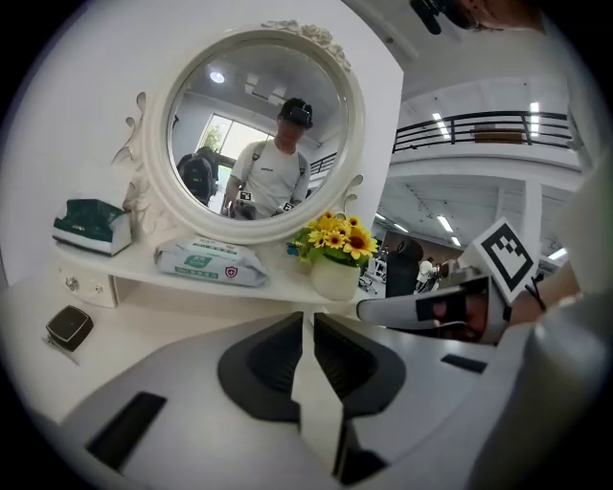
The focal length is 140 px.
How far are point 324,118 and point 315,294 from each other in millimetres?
478

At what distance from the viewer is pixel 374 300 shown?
0.439 feet

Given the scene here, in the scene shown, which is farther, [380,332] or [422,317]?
[422,317]

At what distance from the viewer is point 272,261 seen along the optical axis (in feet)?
1.161

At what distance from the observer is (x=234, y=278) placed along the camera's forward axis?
8.34 inches

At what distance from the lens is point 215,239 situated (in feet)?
0.888

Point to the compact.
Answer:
[69,327]

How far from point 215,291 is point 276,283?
11.7 cm

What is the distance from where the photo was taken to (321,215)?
1.174 ft

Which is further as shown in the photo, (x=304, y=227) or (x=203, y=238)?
(x=304, y=227)

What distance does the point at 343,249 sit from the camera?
0.873 feet

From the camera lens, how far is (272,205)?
343mm

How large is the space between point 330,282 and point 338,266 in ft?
0.122

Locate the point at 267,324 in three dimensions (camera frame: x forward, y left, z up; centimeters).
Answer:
(8.0, 2.4, -5.0)

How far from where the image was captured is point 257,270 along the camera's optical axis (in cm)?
23.7

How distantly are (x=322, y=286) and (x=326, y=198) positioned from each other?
0.701 ft

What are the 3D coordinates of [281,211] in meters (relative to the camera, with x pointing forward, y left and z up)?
(0.339, 0.063, 0.077)

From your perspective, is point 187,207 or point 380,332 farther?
point 187,207
